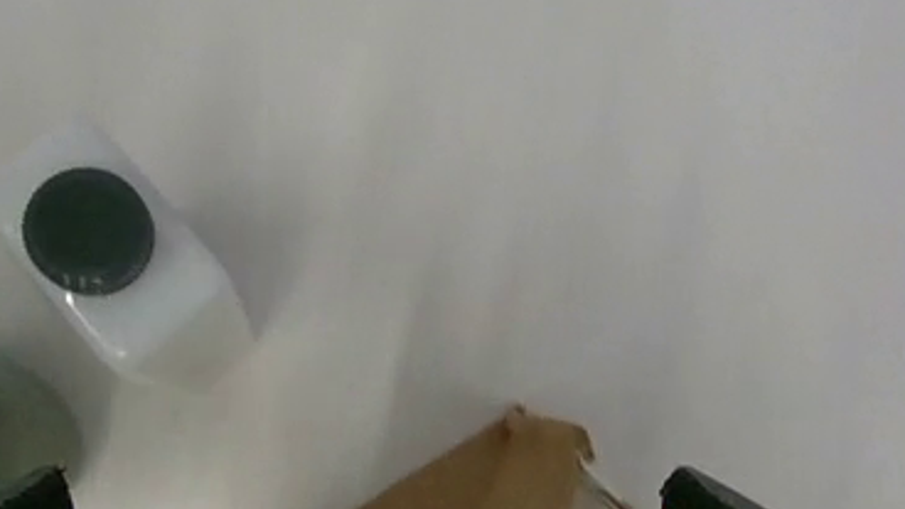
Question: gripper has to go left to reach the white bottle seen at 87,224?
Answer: yes

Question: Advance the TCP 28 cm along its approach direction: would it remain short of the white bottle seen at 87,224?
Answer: no

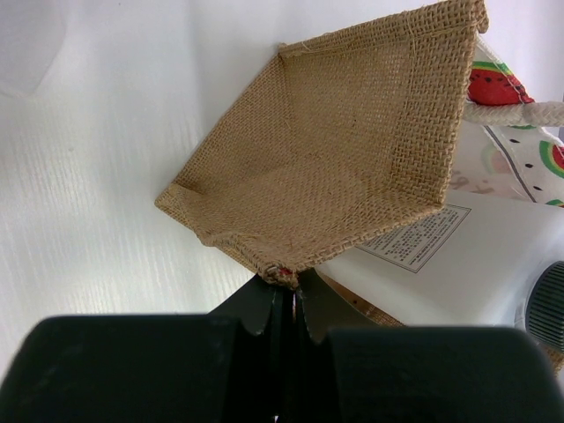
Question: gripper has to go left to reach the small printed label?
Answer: no

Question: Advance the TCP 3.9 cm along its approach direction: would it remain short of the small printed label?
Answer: no

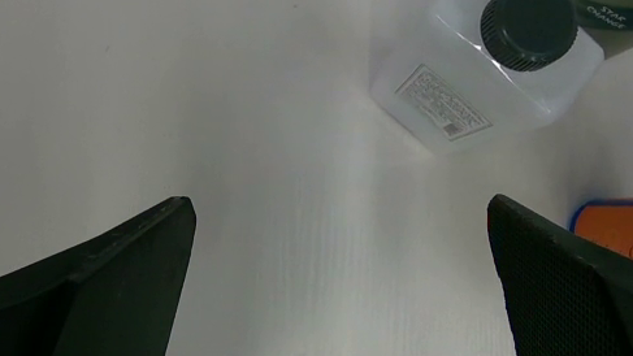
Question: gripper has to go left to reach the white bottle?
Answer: no

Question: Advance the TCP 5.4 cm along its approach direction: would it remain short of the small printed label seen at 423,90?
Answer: yes

